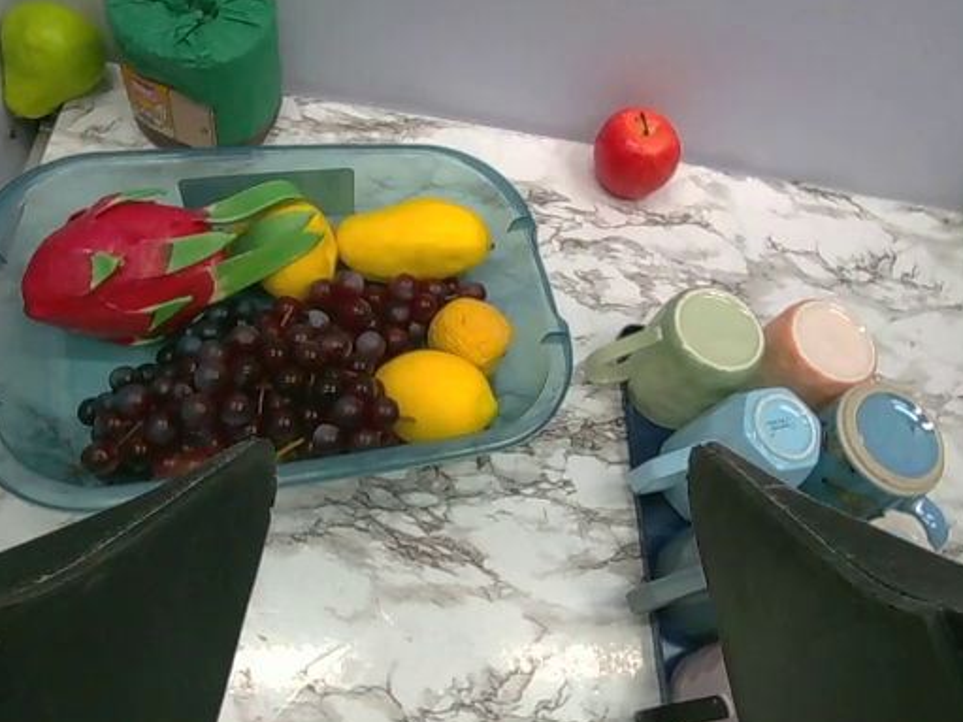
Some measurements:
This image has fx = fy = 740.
<question>Does dragging the mug located at (x=696, y=355) rightward take it away from the middle of the image?</question>
<answer>yes</answer>
<question>After the wrist spins the camera 360 degrees about its viewing axis, where does the fruit bowl located at (x=29, y=374) appear, right or left?</question>
<answer>left</answer>
<question>The mug located at (x=696, y=355) lands on which side, left or right, if the image is flipped side-to-side?</question>
<answer>left</answer>
